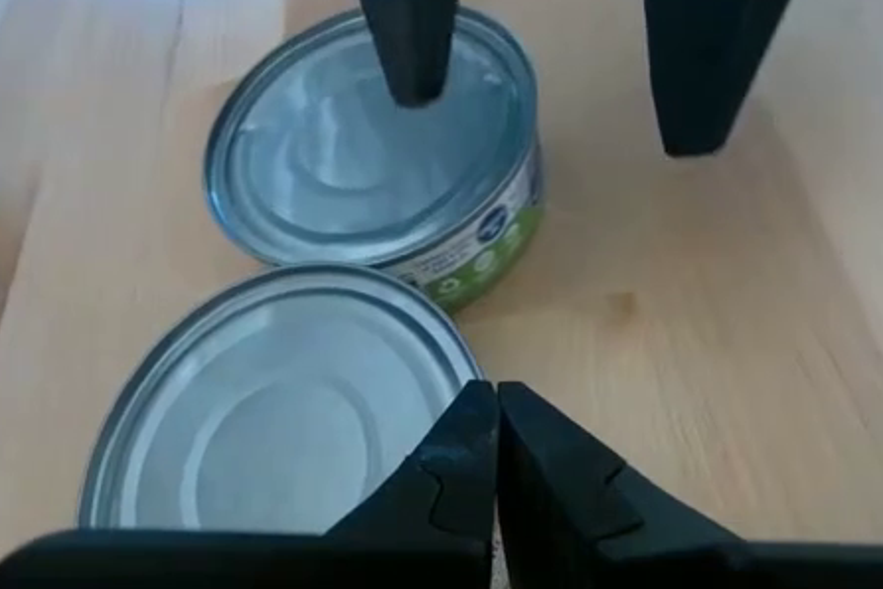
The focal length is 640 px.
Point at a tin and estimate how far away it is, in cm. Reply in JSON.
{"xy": [352, 178], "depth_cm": 14.7}
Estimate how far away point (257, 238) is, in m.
0.144
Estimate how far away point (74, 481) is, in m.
0.164
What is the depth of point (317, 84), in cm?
16.4
